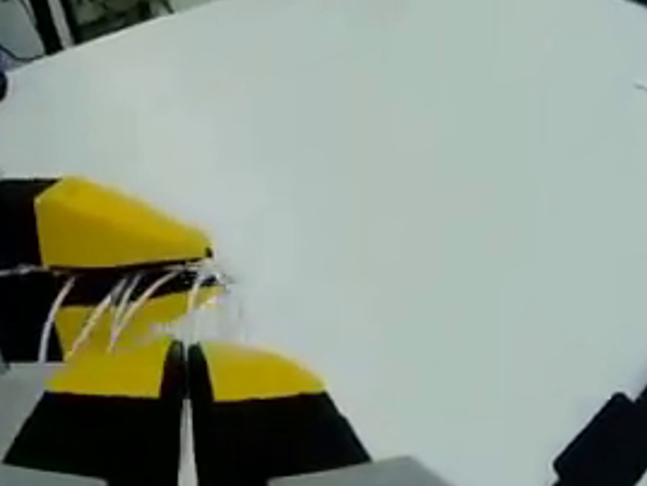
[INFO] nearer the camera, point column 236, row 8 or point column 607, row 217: point column 607, row 217
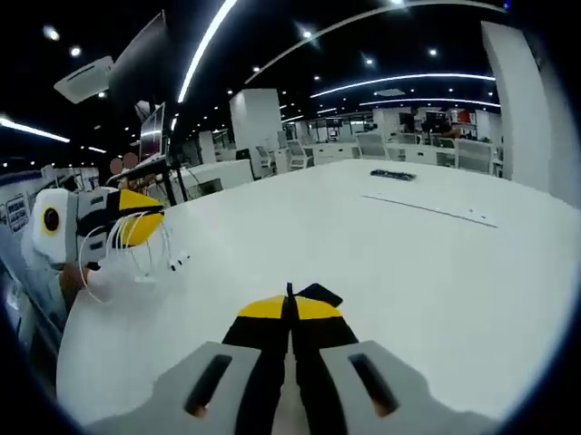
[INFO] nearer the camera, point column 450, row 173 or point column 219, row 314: point column 219, row 314
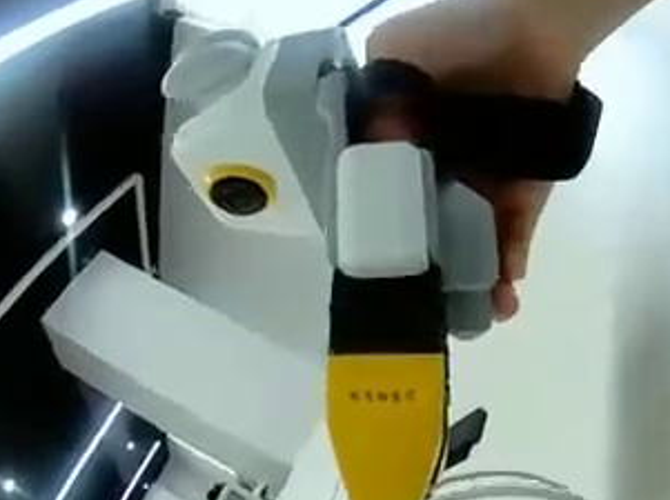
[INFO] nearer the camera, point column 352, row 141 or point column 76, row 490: point column 352, row 141
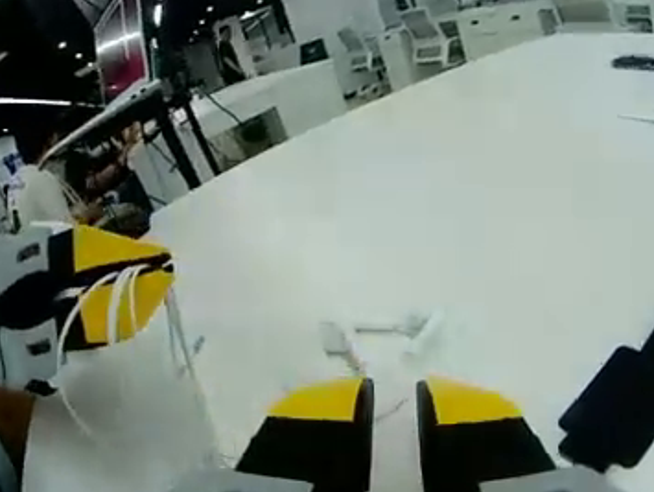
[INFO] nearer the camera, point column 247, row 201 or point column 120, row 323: point column 120, row 323
